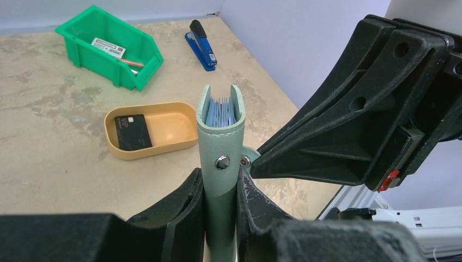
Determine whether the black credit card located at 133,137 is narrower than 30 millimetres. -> No.
